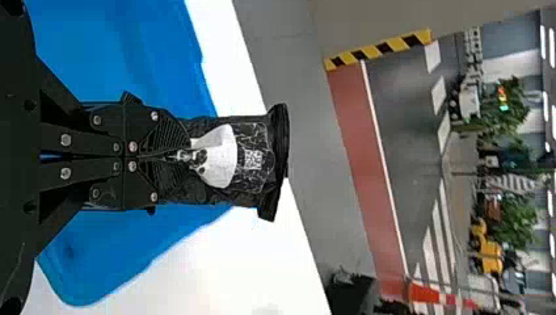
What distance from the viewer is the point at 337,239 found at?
7.621 feet

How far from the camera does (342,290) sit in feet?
6.506

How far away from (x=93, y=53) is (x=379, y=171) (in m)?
3.245

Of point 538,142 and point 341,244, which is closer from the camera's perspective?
point 341,244

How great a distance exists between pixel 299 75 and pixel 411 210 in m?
3.054

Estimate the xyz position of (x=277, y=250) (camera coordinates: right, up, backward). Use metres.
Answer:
(-0.002, -0.191, -0.579)

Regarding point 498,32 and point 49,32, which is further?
point 498,32

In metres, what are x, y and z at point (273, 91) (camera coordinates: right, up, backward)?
(-0.032, 0.423, -1.844)

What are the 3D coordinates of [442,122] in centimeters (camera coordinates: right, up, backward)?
(402.3, 82.7, -690.8)

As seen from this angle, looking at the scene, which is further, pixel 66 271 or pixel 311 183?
pixel 311 183

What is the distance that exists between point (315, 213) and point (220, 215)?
1.796m

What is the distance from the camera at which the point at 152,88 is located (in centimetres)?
38.6

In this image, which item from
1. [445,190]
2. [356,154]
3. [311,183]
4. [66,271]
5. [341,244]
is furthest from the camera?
[445,190]

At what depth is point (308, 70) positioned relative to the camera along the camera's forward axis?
2.179m

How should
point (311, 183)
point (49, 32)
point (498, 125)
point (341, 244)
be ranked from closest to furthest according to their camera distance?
point (49, 32)
point (311, 183)
point (341, 244)
point (498, 125)

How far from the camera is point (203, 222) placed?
0.360 meters

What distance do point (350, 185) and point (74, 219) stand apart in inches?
96.58

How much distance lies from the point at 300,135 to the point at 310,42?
77.2 centimetres

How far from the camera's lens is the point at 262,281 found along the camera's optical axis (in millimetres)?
540

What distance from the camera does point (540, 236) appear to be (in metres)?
10.079

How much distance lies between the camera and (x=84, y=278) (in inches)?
10.96

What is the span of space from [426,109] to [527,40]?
8731 mm

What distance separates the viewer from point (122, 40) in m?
0.359
